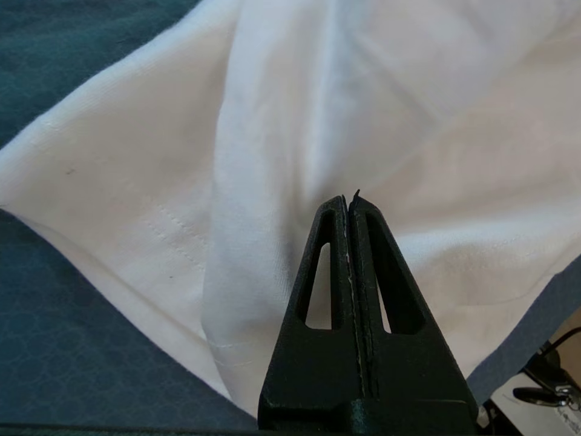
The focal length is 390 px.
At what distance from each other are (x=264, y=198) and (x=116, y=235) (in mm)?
49

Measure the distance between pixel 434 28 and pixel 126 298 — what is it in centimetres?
14.2

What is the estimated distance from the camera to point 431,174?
0.484ft

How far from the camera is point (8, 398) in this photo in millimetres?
130

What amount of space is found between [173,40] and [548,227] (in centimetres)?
15.5

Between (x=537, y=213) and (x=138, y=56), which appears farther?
(x=537, y=213)

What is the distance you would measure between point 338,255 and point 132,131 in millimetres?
74

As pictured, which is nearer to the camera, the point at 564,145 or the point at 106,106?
the point at 106,106

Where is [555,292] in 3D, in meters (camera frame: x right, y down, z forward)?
(0.137, 0.038, 0.194)

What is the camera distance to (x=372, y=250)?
0.107 metres

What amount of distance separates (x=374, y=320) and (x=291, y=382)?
0.022 metres

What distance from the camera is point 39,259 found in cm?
13.4

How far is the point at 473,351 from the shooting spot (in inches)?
6.27

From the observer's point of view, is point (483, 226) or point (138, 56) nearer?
point (138, 56)

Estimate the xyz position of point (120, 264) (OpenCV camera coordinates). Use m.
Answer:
(-0.055, 0.015, 0.131)

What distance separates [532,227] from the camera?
0.153m

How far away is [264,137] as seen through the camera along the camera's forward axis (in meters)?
0.127

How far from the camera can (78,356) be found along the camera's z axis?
0.137m

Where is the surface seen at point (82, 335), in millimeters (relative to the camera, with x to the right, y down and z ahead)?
(-71, 40, 138)

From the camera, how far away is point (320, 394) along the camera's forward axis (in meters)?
0.069

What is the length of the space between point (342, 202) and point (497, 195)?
0.257 ft
